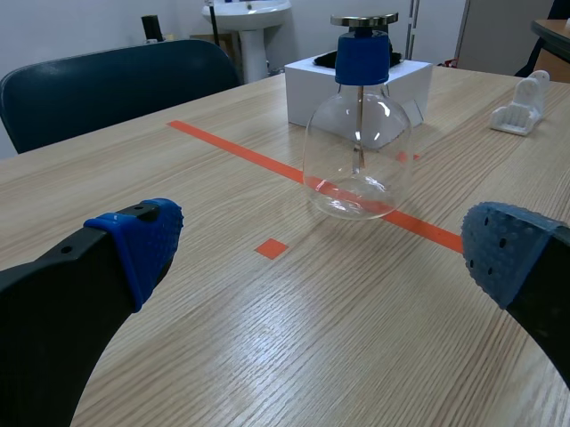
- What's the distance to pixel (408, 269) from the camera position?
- about 256 mm
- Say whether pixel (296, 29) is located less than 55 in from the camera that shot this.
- no
